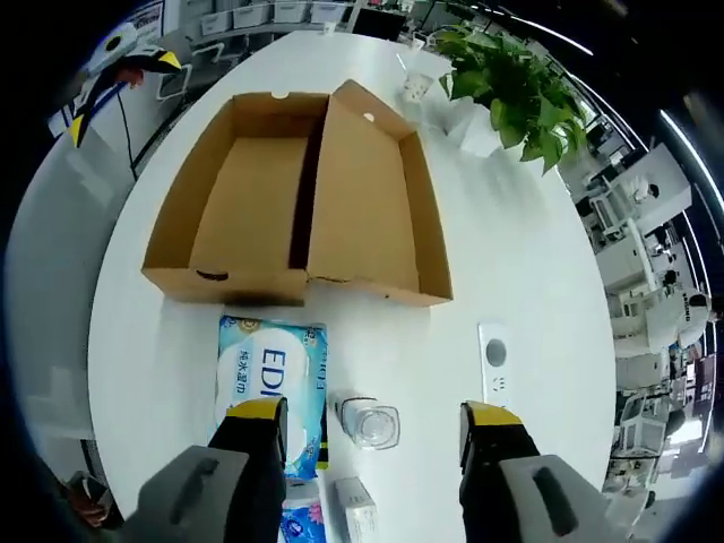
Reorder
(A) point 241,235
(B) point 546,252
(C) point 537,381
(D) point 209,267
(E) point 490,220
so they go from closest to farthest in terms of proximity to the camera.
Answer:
(D) point 209,267 < (A) point 241,235 < (C) point 537,381 < (E) point 490,220 < (B) point 546,252

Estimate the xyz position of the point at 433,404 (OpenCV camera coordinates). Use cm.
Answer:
(7.1, 13.5, 25.5)

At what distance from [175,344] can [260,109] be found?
34.2cm

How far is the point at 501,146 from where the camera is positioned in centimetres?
53.2

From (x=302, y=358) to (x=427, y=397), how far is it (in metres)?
0.16

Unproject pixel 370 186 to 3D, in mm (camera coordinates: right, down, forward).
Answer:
(-4, -125, 265)

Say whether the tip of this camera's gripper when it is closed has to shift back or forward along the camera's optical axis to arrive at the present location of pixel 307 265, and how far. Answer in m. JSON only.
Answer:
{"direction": "forward", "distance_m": 0.042}

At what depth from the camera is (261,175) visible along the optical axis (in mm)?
282

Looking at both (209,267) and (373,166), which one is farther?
(373,166)

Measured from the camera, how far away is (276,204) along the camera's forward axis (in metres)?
0.28

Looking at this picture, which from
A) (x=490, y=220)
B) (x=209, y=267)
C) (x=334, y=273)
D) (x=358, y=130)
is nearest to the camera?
(x=334, y=273)

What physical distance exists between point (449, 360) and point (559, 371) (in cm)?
27.2

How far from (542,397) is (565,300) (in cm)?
22.6

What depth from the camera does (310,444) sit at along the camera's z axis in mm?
163

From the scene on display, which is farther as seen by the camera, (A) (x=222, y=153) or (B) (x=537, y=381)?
(B) (x=537, y=381)

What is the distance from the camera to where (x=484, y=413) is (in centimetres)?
8.7

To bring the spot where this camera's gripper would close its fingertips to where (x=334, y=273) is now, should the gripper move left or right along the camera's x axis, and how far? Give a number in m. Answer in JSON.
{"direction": "left", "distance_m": 0.043}

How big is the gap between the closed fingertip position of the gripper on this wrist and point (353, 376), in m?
0.12

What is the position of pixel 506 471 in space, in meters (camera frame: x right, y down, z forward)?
(0.040, 0.055, 0.049)

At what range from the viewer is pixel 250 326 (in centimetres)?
17.9

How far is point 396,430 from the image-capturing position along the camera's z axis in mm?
124

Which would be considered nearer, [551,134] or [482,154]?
[551,134]

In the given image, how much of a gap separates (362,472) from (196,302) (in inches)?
10.36

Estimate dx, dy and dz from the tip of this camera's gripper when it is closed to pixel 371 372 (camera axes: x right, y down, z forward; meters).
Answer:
(-0.014, 0.033, 0.121)

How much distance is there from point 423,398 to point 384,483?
115 mm

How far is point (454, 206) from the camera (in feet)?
1.21

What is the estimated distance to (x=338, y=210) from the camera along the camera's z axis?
210mm
